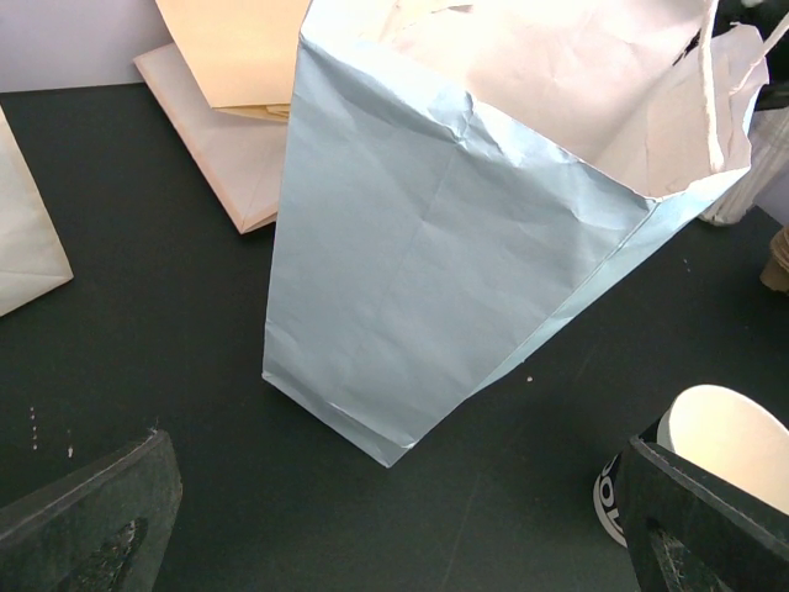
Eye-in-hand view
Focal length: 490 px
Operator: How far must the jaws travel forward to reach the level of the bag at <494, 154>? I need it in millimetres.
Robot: The bag at <494, 154> is 67 mm ahead.
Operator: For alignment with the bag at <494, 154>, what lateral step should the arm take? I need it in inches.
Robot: 1.0 in to the right, roughly.
